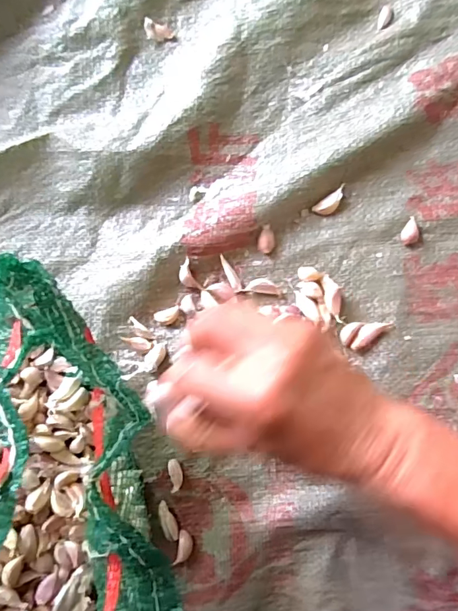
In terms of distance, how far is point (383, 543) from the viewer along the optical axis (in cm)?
34.9

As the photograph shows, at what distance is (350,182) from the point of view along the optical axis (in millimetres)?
369

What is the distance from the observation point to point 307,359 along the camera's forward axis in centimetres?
23.8

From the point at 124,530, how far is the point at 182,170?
26.4 cm

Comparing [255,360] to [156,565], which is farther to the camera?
[156,565]

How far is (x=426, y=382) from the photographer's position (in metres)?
0.361

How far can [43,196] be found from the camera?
0.392m

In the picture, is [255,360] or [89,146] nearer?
[255,360]

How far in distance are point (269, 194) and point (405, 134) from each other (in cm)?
11.6

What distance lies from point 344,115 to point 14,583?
42.6 cm

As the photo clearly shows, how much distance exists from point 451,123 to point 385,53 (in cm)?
7.6

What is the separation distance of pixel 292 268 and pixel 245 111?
0.134 meters

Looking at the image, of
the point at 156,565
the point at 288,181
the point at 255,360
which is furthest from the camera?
the point at 288,181

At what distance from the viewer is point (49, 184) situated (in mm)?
389

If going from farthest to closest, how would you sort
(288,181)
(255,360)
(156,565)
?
1. (288,181)
2. (156,565)
3. (255,360)

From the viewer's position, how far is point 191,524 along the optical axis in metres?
0.369

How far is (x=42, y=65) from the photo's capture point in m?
0.399

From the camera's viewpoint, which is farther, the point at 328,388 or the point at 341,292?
the point at 341,292

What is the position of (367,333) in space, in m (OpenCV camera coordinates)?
(0.107, 0.022, 0.362)

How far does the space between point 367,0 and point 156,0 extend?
173 millimetres

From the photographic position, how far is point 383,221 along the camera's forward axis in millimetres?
368

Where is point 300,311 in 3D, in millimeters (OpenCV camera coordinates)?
(57, 4, 369)

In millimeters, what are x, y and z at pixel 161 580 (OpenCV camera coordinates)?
(-40, 162, 274)
